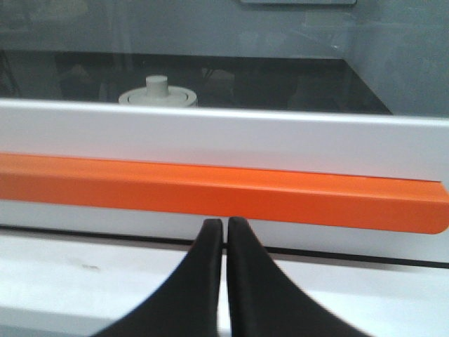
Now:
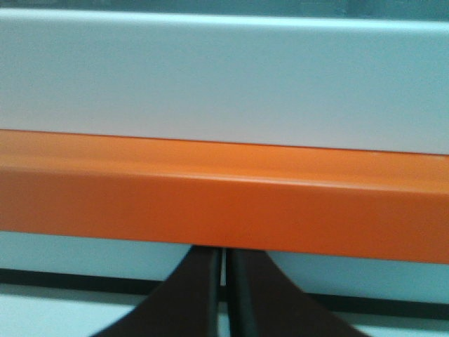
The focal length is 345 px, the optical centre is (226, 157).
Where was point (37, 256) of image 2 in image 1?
[152, 220]
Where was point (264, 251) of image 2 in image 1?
on the gripper
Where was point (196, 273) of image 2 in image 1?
on the gripper
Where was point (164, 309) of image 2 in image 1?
on the gripper
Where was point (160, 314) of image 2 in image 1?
on the gripper
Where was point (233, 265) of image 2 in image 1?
on the gripper
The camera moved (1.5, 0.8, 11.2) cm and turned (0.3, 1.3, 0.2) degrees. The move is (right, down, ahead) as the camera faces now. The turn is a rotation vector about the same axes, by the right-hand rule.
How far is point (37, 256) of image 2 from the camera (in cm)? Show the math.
In image 1: (152, 220)
Lens distortion: small
With the camera's turn undone = (152, 220) rotated by (-0.3, -1.3, -0.2) degrees = (144, 222)
Parallax in x = 144 - 37 = 107 px
Pixels from centre = 144 - 226 = -82 px
Depth = (focal length * move right - pixels from centre * move ahead) / parallax = (345 * 1.5 - (-82) * 11.2) / 107 = (517.5 - (-918.4)) / 107 = 1435.9 / 107 = 13.4 cm
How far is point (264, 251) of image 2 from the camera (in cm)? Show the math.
In image 1: it moves with the camera, so can't triangulate
Depth by eye ~ 9.3 cm
